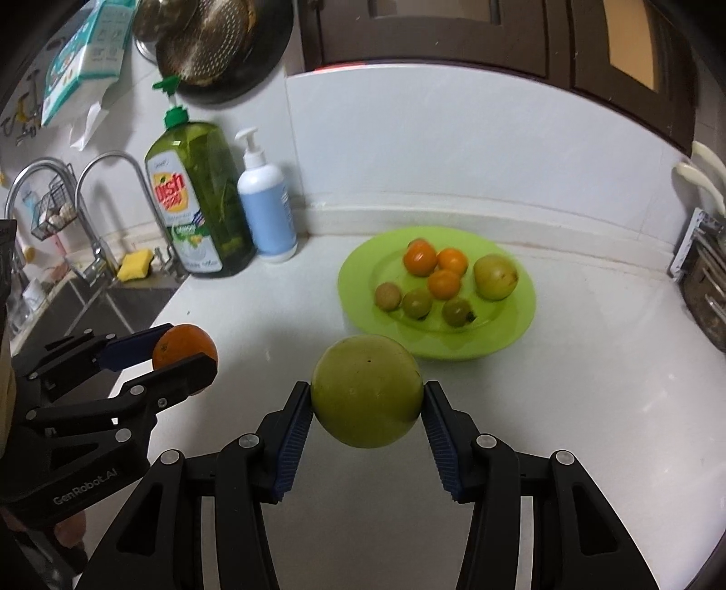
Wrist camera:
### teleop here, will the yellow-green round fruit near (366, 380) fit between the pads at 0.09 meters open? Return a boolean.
true

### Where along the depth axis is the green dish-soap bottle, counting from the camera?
0.242 meters

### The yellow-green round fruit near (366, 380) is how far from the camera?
0.098 meters

